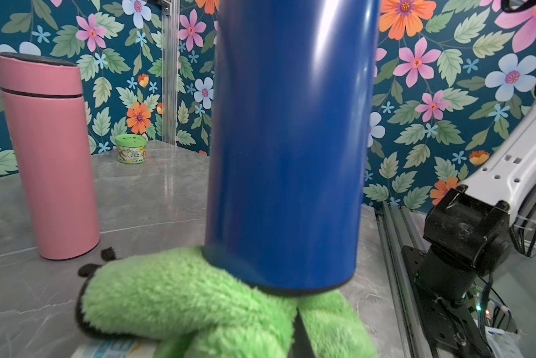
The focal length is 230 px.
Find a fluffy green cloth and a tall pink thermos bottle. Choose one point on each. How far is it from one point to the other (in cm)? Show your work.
Fluffy green cloth: pixel (162, 296), depth ~ 7.3 cm
Tall pink thermos bottle: pixel (38, 81), depth ~ 22.3 cm
Difference in the image plane ~ 23.0 cm
Depth difference = 22.3 - 7.3 = 15.0 cm
Straight-line distance = sqrt(difference in the image plane**2 + depth difference**2) = sqrt(23.0**2 + 15.0**2) = 27.5 cm
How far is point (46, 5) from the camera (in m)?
0.437
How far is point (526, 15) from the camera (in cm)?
46.4
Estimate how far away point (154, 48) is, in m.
0.683
